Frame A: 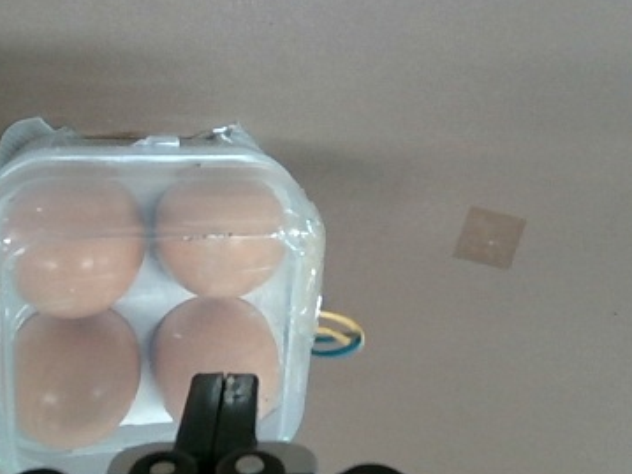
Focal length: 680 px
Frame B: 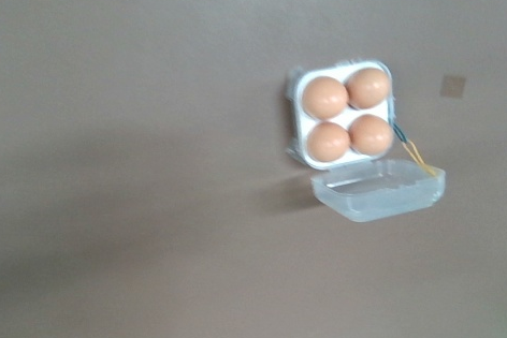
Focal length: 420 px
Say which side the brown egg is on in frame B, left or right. right
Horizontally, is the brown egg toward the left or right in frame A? left
